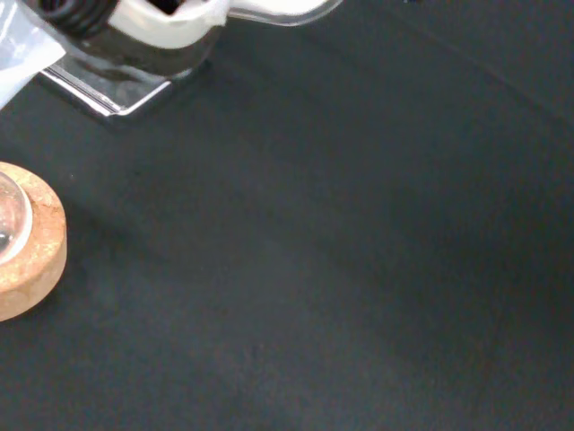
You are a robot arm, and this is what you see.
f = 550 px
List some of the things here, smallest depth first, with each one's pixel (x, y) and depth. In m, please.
round cork holder: [26, 278], 0.249 m
clear glass container: [15, 208], 0.255 m

